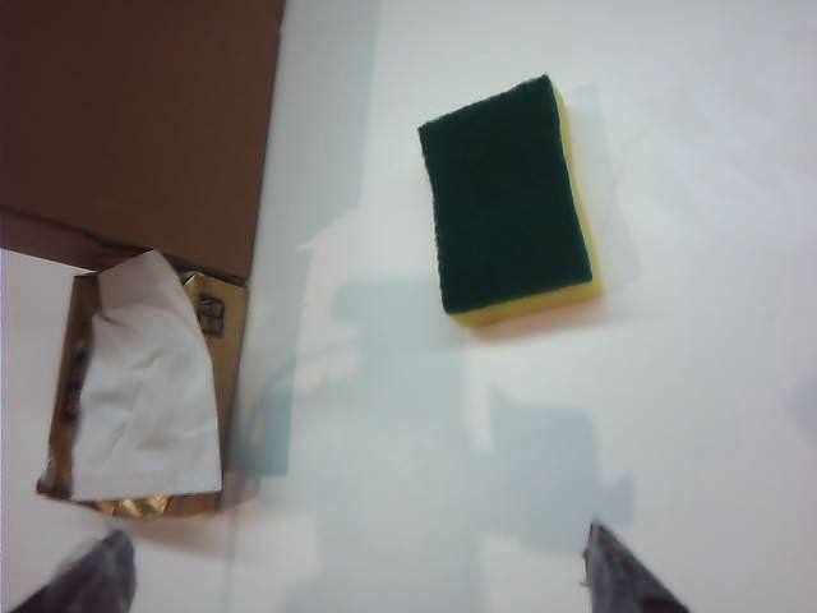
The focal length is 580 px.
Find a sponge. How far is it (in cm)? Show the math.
Location: (515, 248)
Edge pixels: (480, 101), (525, 312)
Apparent size = sqrt((525 - 480)**2 + (312 - 101)**2) = 216 px
True size ~ 10.7 cm
Depth = focal length * true size / apparent size = 580 * 10.7 / 216 = 28.7 cm
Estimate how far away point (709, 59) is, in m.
0.271
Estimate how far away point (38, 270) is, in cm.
48.4
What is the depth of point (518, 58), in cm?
31.7
